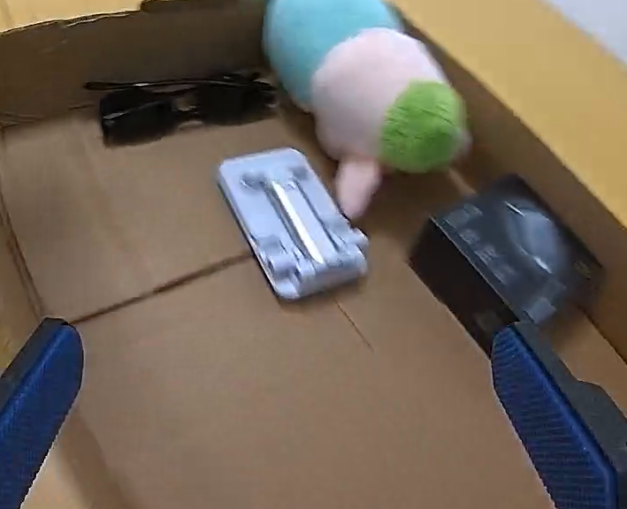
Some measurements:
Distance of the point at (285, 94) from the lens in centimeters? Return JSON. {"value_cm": 41.8}
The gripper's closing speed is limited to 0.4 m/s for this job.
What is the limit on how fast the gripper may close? The gripper may close at up to 0.4 m/s.
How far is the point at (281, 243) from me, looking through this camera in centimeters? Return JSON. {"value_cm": 31.4}
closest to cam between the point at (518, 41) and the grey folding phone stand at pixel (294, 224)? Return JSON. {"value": "grey folding phone stand at pixel (294, 224)"}
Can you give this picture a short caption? Assorted items in a cardboard box
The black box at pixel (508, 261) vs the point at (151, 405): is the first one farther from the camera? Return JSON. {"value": true}
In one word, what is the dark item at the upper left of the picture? Sunglasses
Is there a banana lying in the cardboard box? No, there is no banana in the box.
